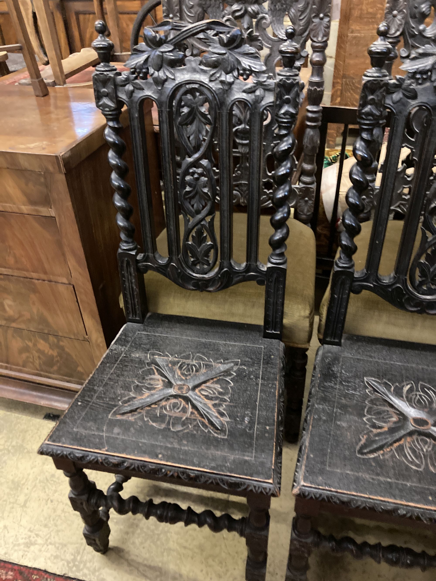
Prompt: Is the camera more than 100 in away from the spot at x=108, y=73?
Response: no

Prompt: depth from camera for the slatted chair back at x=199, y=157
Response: 133.0 cm

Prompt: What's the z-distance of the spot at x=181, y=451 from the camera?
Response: 123.9 cm

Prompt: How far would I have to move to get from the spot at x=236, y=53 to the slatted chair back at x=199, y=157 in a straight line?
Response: 23.2 cm

